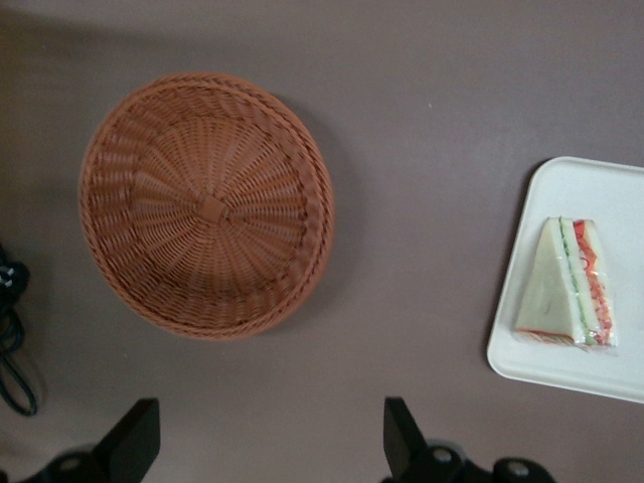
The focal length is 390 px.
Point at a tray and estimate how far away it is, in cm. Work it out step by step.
Position in the image: (548, 365)
Edge pixels: (563, 387), (597, 161)
Span in pixels = √((597 - 563)² + (387 - 161)²) = 229 px
Real span ≈ 26.9 cm
Distance = focal length × real span / span in pixels = 390 × 26.9 / 229 = 45.8 cm
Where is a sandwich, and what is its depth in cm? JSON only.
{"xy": [566, 284], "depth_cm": 40.9}
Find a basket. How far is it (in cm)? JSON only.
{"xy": [207, 204], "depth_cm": 47.5}
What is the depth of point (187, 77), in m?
0.417
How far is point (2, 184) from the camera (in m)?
0.509
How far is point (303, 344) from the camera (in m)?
0.500
